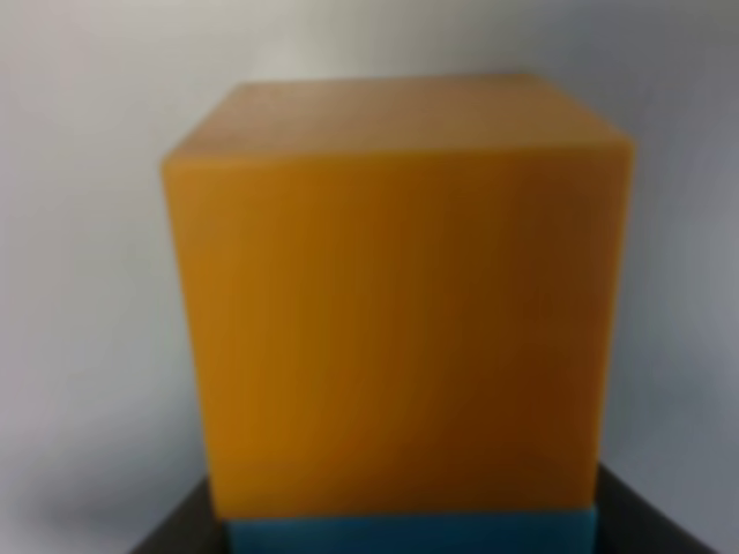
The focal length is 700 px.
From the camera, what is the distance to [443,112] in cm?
9.1

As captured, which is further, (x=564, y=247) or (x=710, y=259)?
(x=710, y=259)

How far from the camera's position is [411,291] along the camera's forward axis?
80 mm

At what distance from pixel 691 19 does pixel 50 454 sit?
0.467 feet

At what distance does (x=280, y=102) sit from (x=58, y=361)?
70 mm

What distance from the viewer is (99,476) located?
14.6 centimetres

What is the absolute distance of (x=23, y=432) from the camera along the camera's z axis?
5.55 inches

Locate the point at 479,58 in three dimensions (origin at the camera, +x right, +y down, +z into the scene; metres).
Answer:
(0.018, -0.036, 0.115)

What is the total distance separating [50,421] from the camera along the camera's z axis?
0.140 metres

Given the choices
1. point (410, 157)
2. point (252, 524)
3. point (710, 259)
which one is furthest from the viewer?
point (710, 259)

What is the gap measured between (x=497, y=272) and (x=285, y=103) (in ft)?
0.138

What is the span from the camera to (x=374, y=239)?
7.7 centimetres

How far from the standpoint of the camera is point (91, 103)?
11.6cm

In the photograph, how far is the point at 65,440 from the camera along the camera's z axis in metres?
0.142

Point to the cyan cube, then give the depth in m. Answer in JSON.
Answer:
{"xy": [410, 534], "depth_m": 0.097}

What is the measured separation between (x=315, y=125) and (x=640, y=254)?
0.071 m

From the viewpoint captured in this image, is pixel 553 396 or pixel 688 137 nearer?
pixel 553 396

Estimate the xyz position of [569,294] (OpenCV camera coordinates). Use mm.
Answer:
(23, 2, 81)
